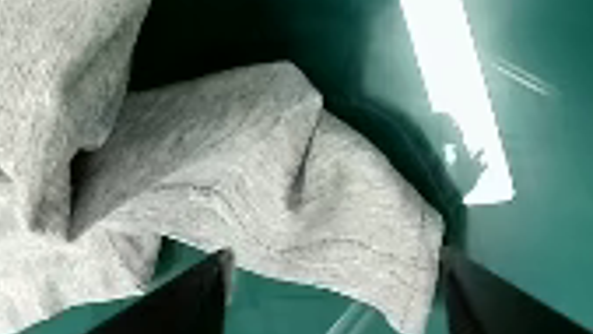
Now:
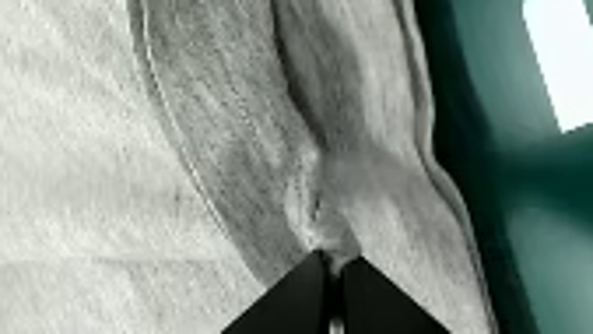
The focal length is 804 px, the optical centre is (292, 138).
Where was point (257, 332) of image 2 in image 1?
on the gripper
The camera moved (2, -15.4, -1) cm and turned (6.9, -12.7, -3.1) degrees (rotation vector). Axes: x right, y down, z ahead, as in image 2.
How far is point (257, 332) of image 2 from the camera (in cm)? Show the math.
Same point in image 1: it moves with the camera, so can't triangulate
Depth ≈ 14.7 cm
